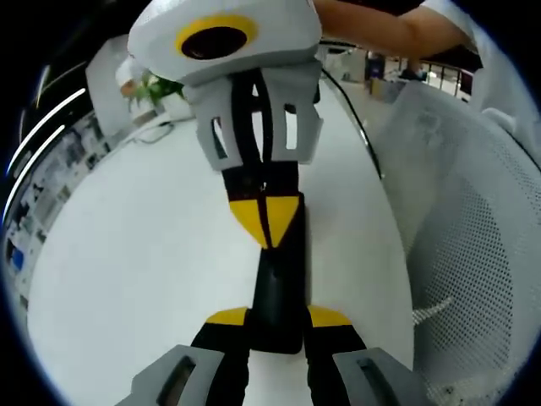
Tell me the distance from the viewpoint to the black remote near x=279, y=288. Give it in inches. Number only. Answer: 5.0
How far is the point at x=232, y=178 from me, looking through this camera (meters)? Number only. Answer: 0.112
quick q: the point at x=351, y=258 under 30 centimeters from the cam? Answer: yes
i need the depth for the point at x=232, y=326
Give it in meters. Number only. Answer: 0.074
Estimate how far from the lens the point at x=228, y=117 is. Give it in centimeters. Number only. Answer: 9.1
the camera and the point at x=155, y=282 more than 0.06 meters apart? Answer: yes
